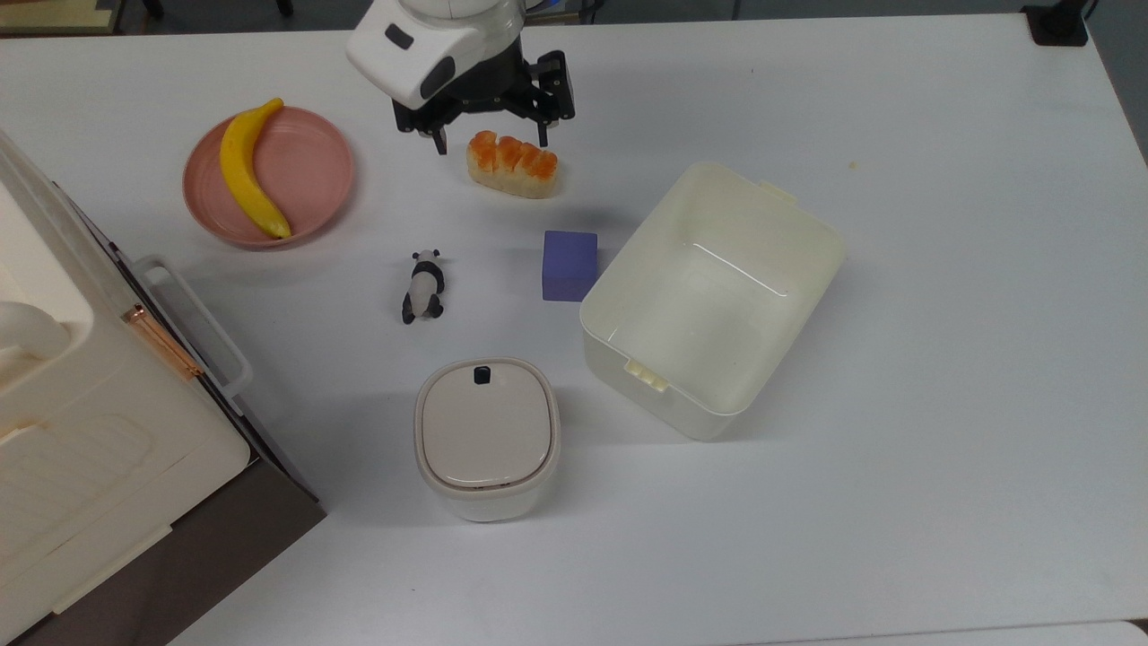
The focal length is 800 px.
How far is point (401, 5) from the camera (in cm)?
53.3
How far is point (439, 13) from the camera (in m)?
0.518
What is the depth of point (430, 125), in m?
0.684
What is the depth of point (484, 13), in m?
0.522
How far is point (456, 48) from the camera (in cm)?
53.4
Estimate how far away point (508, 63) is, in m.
0.597
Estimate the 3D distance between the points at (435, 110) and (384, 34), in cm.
13.9
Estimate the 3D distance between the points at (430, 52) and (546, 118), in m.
0.177
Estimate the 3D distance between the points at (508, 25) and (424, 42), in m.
0.062
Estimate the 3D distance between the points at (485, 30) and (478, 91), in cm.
7.2
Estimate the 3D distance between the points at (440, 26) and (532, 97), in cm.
16.1
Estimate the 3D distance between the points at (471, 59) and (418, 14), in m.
0.046
